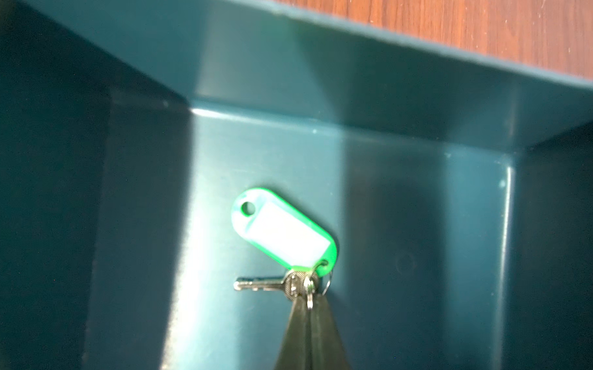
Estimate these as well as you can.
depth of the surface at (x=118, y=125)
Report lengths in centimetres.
~8.9 centimeters
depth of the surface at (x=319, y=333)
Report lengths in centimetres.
~7.0 centimeters
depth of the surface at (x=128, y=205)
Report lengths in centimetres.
~9.4 centimeters
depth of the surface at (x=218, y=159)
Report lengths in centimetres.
~10.0 centimeters
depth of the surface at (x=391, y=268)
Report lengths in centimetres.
~12.2 centimeters
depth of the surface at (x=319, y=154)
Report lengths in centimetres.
~11.0 centimeters
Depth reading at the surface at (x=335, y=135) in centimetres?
~11.3 centimeters
